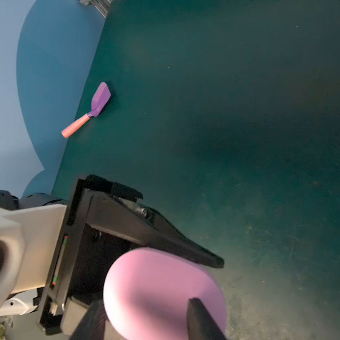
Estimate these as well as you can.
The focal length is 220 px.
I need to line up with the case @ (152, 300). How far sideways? Right: 0.5 cm.
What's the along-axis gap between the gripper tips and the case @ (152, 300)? Approximately 0.9 cm.
